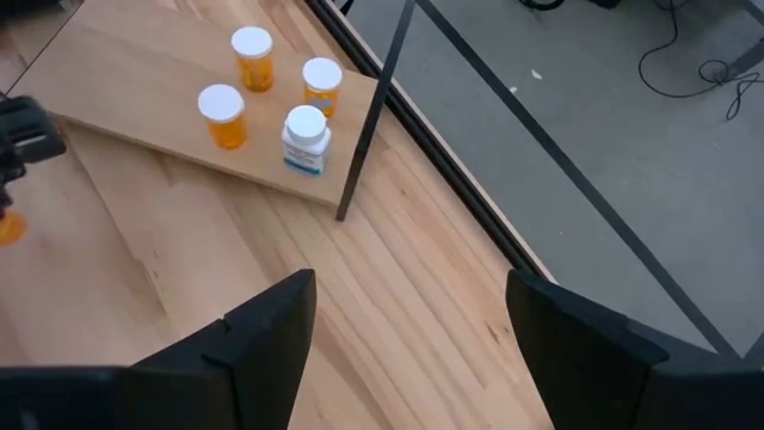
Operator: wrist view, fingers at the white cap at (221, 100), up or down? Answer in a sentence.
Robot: For the fingers to point right at the white cap at (221, 100), the wrist-cam view says move up.
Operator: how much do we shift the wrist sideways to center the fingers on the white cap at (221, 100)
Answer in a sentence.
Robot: To be in line with the white cap at (221, 100), the fingertips should slide 17.7cm to the left.
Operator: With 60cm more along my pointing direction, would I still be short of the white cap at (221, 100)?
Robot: No
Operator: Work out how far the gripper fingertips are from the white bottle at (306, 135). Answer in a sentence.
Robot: The Euclidean distance from the gripper fingertips to the white bottle at (306, 135) is 31.3cm.
